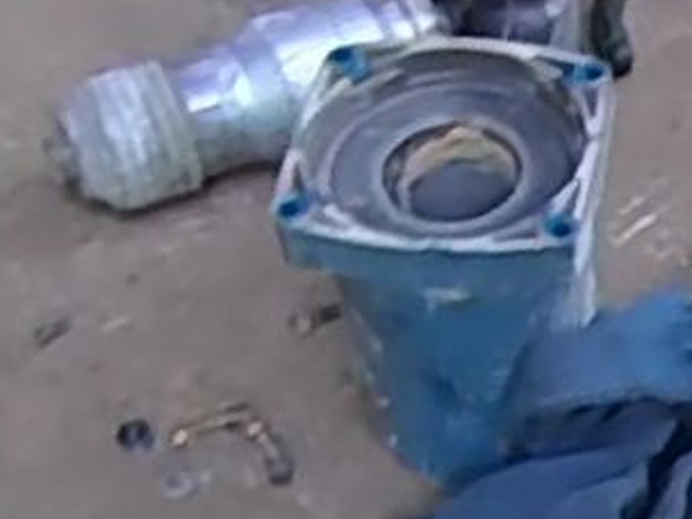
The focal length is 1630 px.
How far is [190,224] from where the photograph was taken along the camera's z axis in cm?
66.8

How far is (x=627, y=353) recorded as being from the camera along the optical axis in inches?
19.57

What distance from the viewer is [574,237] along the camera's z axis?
0.458 metres

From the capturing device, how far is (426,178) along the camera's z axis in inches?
20.75

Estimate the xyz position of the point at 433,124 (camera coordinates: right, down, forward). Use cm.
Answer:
(2.8, -4.2, 51.5)

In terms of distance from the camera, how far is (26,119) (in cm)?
72.1

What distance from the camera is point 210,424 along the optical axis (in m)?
0.583

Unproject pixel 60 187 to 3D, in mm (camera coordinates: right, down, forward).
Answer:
(-110, -27, 662)

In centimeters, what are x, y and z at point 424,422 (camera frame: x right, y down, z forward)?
(2.6, 5.3, 53.3)

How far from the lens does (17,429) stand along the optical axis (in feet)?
1.948

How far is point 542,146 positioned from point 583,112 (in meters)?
0.017

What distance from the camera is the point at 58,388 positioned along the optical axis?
23.87 inches

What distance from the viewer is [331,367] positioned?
606 millimetres
